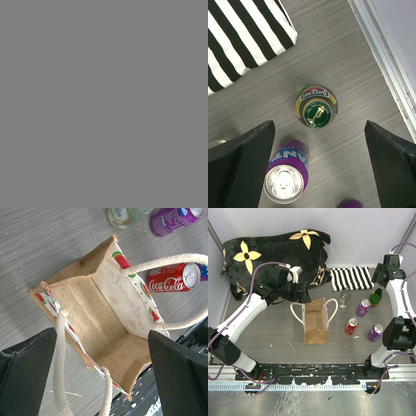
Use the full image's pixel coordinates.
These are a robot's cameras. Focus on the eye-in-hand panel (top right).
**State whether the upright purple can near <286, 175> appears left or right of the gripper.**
Left

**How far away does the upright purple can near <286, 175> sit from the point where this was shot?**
243 millimeters

